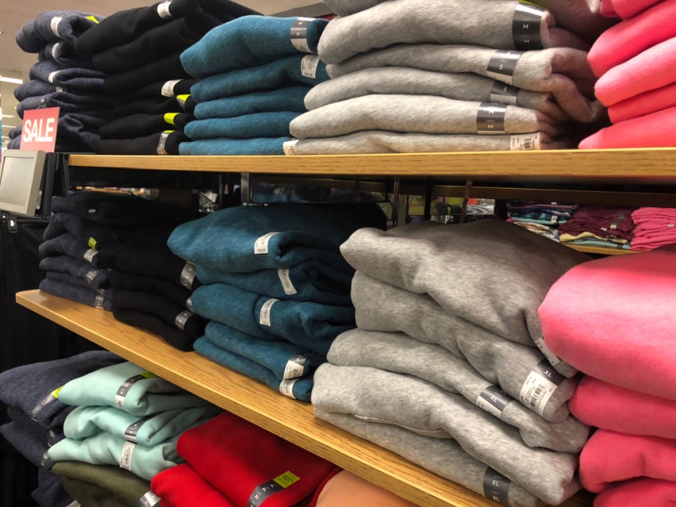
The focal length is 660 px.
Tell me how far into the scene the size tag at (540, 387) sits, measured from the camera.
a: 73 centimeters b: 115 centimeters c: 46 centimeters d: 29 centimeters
a
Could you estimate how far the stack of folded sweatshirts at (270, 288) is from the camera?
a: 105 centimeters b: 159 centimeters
a
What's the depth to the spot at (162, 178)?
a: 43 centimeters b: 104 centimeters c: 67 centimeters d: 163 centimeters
d
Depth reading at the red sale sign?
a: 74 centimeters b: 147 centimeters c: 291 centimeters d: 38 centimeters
b
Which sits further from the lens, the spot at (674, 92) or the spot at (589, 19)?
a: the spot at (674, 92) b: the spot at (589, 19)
b
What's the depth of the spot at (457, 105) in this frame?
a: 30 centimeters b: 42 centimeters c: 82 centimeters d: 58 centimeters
c
